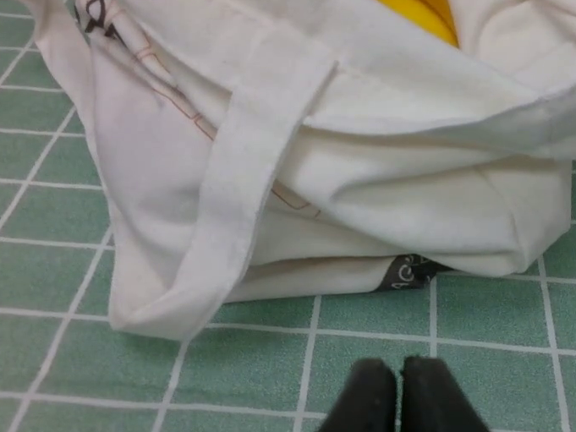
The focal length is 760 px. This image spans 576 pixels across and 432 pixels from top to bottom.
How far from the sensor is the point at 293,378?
0.289 meters

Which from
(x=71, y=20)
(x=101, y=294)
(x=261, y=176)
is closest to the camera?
(x=261, y=176)

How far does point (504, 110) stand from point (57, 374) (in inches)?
7.45

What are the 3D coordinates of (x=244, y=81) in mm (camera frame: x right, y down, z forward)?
(-14, -44, 256)

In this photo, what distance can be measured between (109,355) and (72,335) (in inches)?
0.76

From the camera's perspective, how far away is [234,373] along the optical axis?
293mm

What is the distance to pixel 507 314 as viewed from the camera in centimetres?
30.7

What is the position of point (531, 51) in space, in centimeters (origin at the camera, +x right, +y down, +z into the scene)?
(9.2, -6.2, 28.1)

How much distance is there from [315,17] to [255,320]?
0.126 meters

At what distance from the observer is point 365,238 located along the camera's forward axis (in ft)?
0.960

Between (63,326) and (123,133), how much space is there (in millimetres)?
80

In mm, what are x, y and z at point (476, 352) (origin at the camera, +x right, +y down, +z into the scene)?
(74, 54, 293)

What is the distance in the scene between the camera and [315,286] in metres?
0.312

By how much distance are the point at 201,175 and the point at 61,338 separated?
9.0cm

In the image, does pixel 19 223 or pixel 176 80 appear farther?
pixel 19 223

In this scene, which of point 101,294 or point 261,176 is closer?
point 261,176

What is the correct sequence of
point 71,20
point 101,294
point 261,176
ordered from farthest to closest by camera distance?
1. point 71,20
2. point 101,294
3. point 261,176

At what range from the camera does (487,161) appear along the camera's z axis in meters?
0.272

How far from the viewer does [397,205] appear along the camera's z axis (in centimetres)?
26.6

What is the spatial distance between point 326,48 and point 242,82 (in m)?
0.030

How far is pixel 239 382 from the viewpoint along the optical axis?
0.950 feet

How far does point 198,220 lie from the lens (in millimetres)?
275

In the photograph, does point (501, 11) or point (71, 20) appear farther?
point (71, 20)
